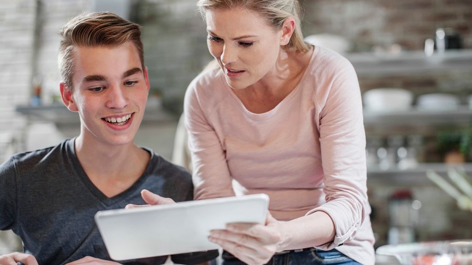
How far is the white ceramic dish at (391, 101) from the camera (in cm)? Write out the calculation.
Edge pixels: (363, 101), (413, 99)
Physical size ≈ 35.7 cm
Apparent size = √((413 − 363)² + (101 − 99)²) = 50 px
Focal length ≈ 510 px
Depth = focal length × physical size / apparent size = 510 × 35.7 / 50 = 364.1 cm
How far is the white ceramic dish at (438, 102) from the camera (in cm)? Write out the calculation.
Edge pixels: (416, 102), (459, 102)
Physical size ≈ 30.2 cm
Apparent size = 459 − 416 = 43 px
Depth = focal length × physical size / apparent size = 510 × 30.2 / 43 = 358.2 cm
